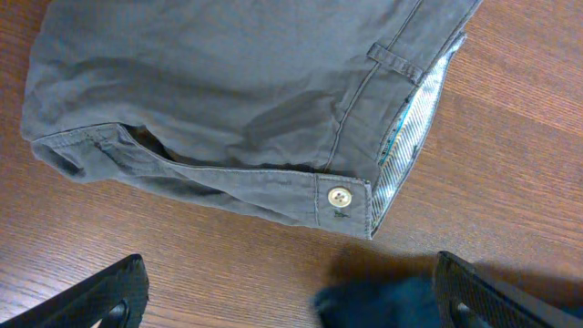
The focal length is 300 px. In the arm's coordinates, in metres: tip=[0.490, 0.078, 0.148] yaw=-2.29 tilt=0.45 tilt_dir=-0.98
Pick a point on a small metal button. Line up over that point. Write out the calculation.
Small metal button: at (339, 195)
Where the gripper would land: (271, 209)
Gap right in the image ~ 0.044 m
Gap up in the image ~ 0.012 m
Image right, in the arm's axes = (cos(yaw), sin(yaw)) = (cos(-2.29), sin(-2.29)) = (-0.659, -0.752)
Image up, in the arm's axes = (-sin(yaw), cos(yaw)) = (0.752, -0.659)
Move = gap right * image right + gap up * image up = 0.044 * (-0.659, -0.752) + 0.012 * (0.752, -0.659) = (-0.020, -0.041) m
Target = tip + move = (0.490, 0.078) + (-0.020, -0.041) = (0.470, 0.037) m
Distance to move = sqrt((-0.020)**2 + (-0.041)**2) = 0.046 m
Already lined up (within 0.02 m)? 0.046 >= 0.02, so no
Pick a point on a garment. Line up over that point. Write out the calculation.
Garment: at (248, 106)
Where the gripper would land: (271, 209)
Gap right in the image ~ -0.016 m
Gap up in the image ~ 0.071 m
Image right, in the arm's axes = (cos(yaw), sin(yaw)) = (cos(-2.29), sin(-2.29)) = (-0.659, -0.752)
Image up, in the arm's axes = (-sin(yaw), cos(yaw)) = (0.752, -0.659)
Move = gap right * image right + gap up * image up = -0.016 * (-0.659, -0.752) + 0.071 * (0.752, -0.659) = (0.064, -0.035) m
Target = tip + move = (0.490, 0.078) + (0.064, -0.035) = (0.554, 0.043) m
Distance to move = sqrt(0.064**2 + (-0.035)**2) = 0.073 m
Already lined up (within 0.02 m)? 0.073 >= 0.02, so no
